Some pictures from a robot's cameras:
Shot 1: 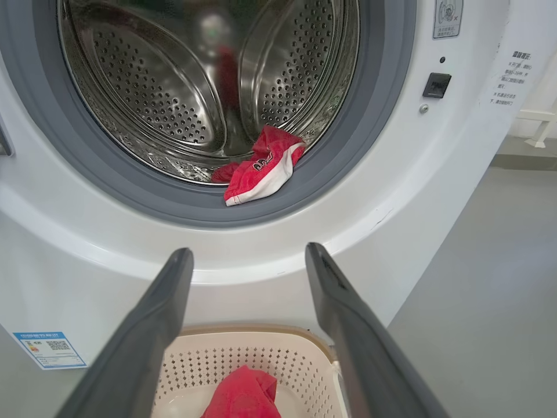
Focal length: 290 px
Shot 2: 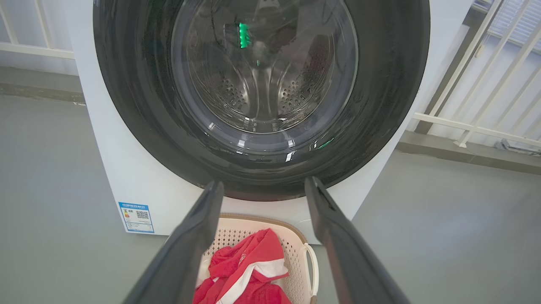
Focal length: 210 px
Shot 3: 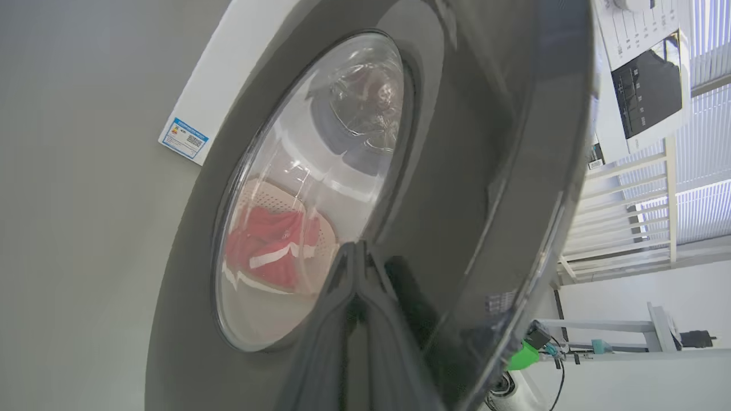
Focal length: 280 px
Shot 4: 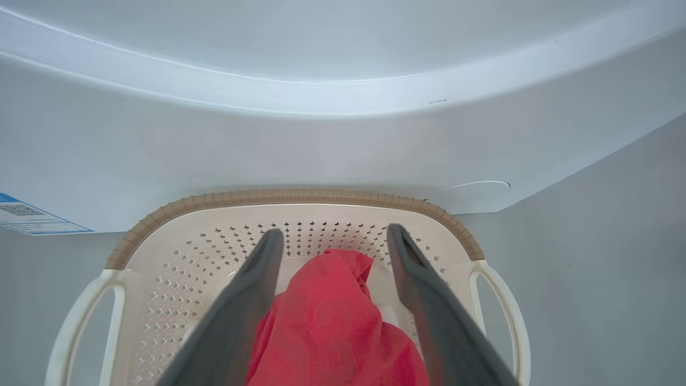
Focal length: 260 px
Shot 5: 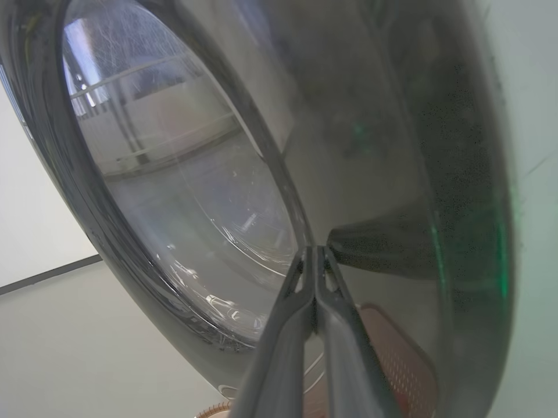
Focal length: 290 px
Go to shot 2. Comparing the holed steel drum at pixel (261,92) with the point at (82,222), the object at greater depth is the point at (82,222).
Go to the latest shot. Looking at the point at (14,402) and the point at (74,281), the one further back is the point at (74,281).
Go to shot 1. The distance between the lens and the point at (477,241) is 802mm.
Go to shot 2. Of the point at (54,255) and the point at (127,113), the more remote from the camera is the point at (54,255).
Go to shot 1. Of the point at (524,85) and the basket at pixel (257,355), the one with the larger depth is the basket at pixel (257,355).
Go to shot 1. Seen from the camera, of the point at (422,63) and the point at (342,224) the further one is the point at (342,224).
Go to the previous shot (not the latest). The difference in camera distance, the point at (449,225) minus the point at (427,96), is 81mm.
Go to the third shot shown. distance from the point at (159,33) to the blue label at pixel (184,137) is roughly 263mm
